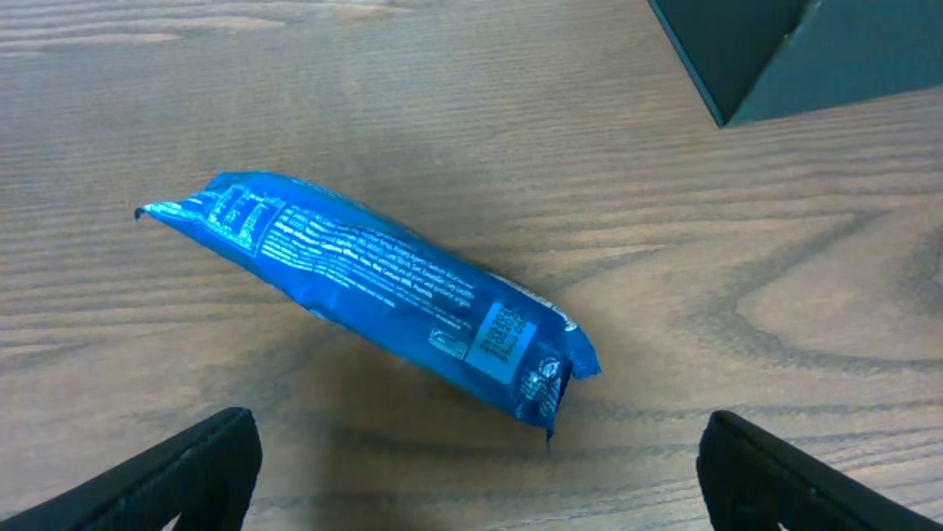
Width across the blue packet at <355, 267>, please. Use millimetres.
43 millimetres.
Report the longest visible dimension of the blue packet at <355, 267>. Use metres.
0.155 metres.
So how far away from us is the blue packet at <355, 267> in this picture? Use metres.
0.175 metres.
